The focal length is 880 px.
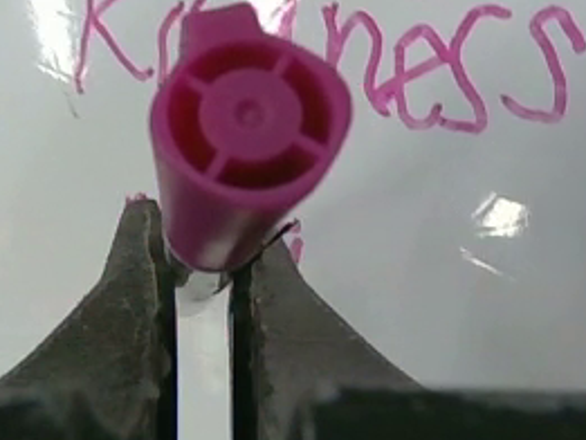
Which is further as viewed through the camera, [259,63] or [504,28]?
[504,28]

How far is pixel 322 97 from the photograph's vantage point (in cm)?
6.2

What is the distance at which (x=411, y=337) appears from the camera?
0.705ft

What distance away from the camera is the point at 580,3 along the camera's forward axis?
6.87 inches

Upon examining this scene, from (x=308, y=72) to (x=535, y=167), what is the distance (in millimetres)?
136

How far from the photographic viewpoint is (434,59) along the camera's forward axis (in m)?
0.19

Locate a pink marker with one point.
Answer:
(248, 133)

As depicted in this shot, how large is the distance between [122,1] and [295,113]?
168mm

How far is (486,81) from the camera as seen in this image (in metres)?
0.19

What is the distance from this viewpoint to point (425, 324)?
0.21 meters

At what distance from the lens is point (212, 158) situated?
6.5 centimetres

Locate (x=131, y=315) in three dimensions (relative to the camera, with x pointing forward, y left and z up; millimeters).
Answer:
(99, 18, -11)

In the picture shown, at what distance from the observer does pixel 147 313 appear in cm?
10.0

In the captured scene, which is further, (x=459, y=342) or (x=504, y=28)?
(x=459, y=342)

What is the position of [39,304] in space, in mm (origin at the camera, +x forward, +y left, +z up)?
(266, 77, -25)

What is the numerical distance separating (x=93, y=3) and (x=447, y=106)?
0.10 metres

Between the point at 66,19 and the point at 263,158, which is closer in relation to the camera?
the point at 263,158

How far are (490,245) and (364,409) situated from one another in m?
0.17
